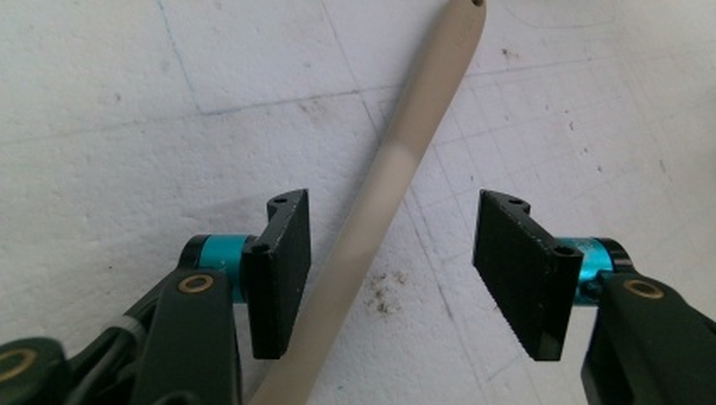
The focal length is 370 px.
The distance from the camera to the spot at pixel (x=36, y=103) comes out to 10.2 centimetres.
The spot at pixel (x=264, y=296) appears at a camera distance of 7.0 centimetres.
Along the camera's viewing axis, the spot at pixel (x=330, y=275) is 11.3 centimetres out.
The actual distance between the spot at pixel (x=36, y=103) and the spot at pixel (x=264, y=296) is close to 9.1 centimetres.
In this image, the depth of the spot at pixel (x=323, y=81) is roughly 14.7 centimetres.
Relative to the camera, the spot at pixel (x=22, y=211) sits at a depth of 9.4 centimetres.
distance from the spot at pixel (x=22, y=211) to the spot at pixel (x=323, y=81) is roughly 10.3 centimetres
